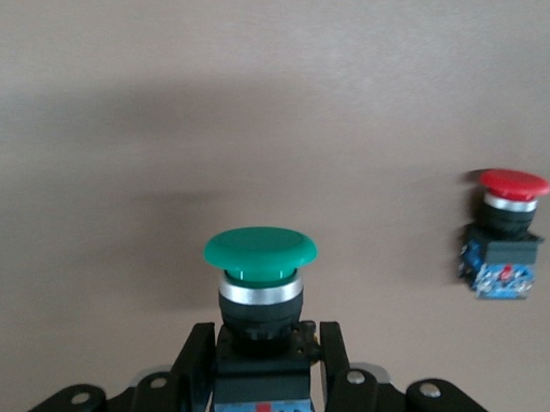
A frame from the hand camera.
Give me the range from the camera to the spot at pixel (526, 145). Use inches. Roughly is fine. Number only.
10
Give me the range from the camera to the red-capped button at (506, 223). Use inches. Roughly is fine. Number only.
9
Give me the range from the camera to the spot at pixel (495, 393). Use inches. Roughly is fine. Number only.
12
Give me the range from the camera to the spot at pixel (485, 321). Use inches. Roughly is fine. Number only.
11
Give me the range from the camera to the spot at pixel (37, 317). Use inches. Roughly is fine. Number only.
11
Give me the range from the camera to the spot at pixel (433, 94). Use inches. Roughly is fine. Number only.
9
